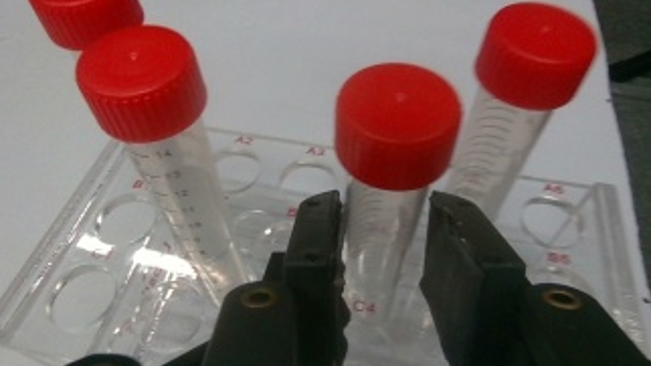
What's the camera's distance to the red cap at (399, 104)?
5.8 cm
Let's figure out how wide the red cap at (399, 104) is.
1.6 cm
